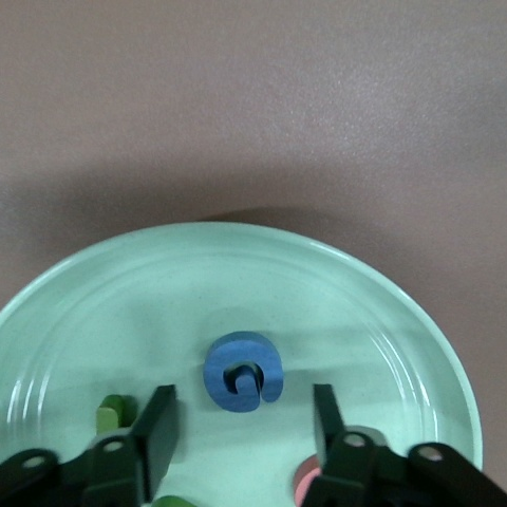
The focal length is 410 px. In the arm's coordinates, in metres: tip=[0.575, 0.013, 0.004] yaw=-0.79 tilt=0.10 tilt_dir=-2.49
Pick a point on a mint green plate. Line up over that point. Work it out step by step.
Mint green plate: at (124, 319)
Going straight down, the gripper lands at: (243, 403)
Error right in the picture ~ -0.048 m
Error up in the picture ~ 0.034 m
Picture right, in the arm's axes = (cos(yaw), sin(yaw)) = (cos(-0.79), sin(-0.79)) = (0.704, -0.710)
Picture up, in the arm's axes = (-sin(yaw), cos(yaw)) = (0.710, 0.704)
Move = error right * picture right + error up * picture up = -0.048 * (0.704, -0.710) + 0.034 * (0.710, 0.704) = (-0.010, 0.058) m
Target = tip + move = (0.575, 0.013) + (-0.010, 0.058) = (0.565, 0.071) m
Distance to move = sqrt((-0.010)**2 + 0.058**2) = 0.059 m
Already lined up (within 0.02 m)? 0.059 >= 0.02, so no
